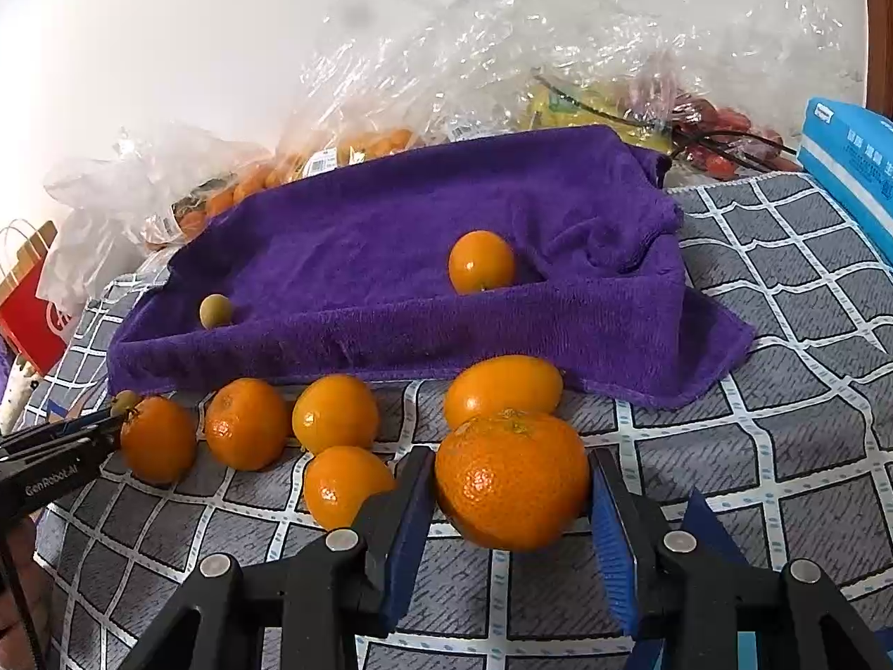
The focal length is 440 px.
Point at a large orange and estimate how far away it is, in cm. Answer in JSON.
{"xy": [511, 474], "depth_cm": 9.9}
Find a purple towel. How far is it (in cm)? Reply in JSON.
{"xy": [332, 268], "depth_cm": 26.4}
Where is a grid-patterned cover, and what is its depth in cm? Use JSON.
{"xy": [856, 471], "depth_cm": 10.3}
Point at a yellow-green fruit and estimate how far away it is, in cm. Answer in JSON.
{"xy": [214, 312], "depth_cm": 23.0}
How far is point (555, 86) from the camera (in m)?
0.31
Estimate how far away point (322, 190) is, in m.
0.33
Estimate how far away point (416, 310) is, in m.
0.16
